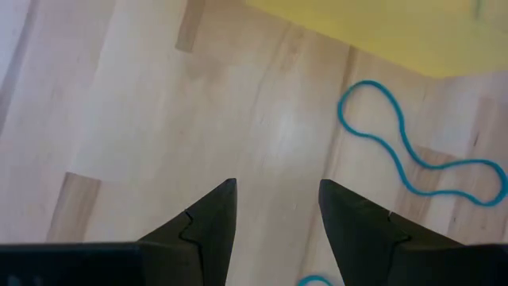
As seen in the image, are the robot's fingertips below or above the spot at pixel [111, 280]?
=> above
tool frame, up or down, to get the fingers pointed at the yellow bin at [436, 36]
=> up
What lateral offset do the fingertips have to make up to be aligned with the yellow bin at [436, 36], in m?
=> right by 0.120
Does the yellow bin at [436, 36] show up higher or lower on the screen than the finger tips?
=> higher
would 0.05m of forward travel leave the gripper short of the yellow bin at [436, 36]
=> yes
